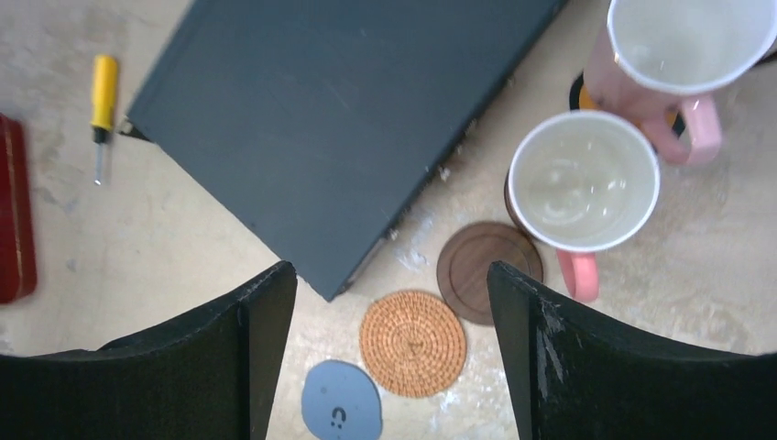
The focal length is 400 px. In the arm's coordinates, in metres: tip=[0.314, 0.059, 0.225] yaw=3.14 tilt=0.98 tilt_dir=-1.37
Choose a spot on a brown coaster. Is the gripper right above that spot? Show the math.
Brown coaster: at (411, 332)
Where the gripper would land: (462, 255)
Gap right in the picture ≈ -0.046 m
Gap up in the picture ≈ -0.069 m
Picture right, in the arm's axes = (cos(yaw), sin(yaw)) = (cos(3.14), sin(3.14)) = (-1.000, 0.002)
Picture up, in the arm's axes = (-sin(yaw), cos(yaw)) = (-0.002, -1.000)
Move = gap right × picture right + gap up × picture up = -0.046 × (-1.000, 0.002) + (-0.069) × (-0.002, -1.000) = (0.046, 0.069) m
Goal = tip + move = (0.314, 0.059) + (0.046, 0.069) = (0.360, 0.128) m
Distance to move = √(0.046² + 0.069²) = 0.083 m
Lined up (within 0.02 m)? 0.083 ≥ 0.02, so no
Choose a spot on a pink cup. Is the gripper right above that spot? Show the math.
Pink cup: at (675, 48)
Where the gripper would land: (462, 255)
Gap right in the picture ≈ 0.152 m
Gap up in the picture ≈ 0.141 m
Picture right, in the arm's axes = (cos(yaw), sin(yaw)) = (cos(3.14), sin(3.14)) = (-1.000, 0.002)
Picture up, in the arm's axes = (-sin(yaw), cos(yaw)) = (-0.002, -1.000)
Move = gap right × picture right + gap up × picture up = 0.152 × (-1.000, 0.002) + 0.141 × (-0.002, -1.000) = (-0.152, -0.141) m
Goal = tip + move = (0.314, 0.059) + (-0.152, -0.141) = (0.162, -0.082) m
Distance to move = √((-0.152)² + (-0.141)²) = 0.207 m
Lined up (within 0.02 m)? 0.207 ≥ 0.02, so no
